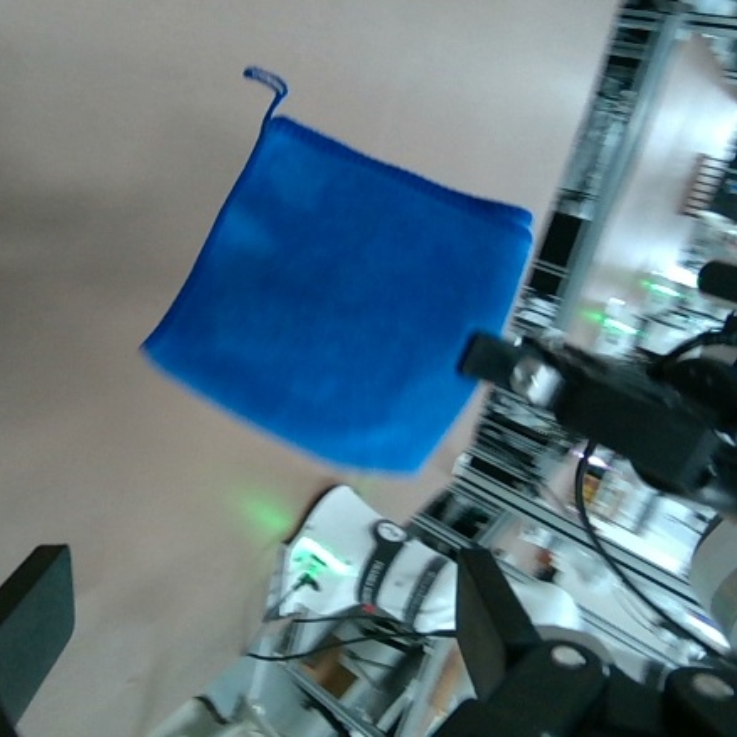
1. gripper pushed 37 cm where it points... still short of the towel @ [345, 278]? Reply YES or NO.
NO.
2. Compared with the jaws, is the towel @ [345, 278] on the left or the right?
Right.
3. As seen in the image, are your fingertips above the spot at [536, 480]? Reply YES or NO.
NO.
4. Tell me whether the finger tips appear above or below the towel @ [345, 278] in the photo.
Below.
